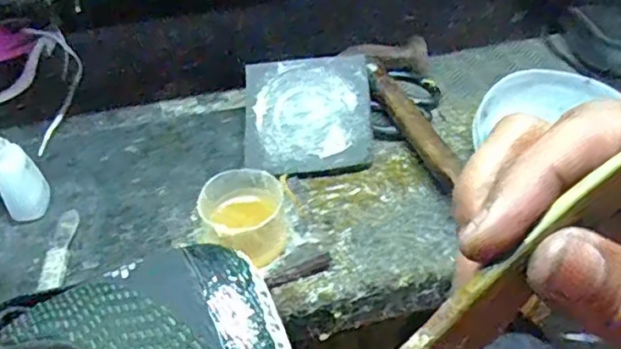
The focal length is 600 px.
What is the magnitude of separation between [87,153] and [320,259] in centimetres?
26.6

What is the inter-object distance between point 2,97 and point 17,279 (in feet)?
0.785

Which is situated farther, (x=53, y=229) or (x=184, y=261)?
(x=53, y=229)

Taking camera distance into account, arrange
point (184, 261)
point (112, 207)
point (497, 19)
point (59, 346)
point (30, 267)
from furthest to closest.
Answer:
point (497, 19), point (112, 207), point (30, 267), point (184, 261), point (59, 346)

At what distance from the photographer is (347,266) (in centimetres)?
48.8

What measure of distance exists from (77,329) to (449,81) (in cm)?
54.2

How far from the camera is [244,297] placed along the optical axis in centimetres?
18.0

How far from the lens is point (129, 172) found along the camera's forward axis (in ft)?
1.874

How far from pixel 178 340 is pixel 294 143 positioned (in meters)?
0.396

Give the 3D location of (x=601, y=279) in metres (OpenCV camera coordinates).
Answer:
(0.067, 0.024, 0.139)

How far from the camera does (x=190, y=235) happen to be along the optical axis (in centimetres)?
50.6

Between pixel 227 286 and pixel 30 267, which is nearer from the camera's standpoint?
pixel 227 286

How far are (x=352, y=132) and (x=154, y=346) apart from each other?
40.4cm

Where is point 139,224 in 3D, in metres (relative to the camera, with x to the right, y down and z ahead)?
(-0.148, 0.043, 0.520)

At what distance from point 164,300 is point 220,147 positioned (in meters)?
0.401

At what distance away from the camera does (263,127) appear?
1.850 feet

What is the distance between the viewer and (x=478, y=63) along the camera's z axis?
66.8 centimetres

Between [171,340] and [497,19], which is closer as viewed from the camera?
[171,340]

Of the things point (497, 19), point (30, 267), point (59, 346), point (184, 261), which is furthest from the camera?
point (497, 19)

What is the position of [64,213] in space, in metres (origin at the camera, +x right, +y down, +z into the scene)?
(-0.220, 0.034, 0.538)

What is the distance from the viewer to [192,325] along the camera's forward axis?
0.171m

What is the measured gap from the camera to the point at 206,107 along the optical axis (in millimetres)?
640

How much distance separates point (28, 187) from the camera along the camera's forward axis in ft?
1.695
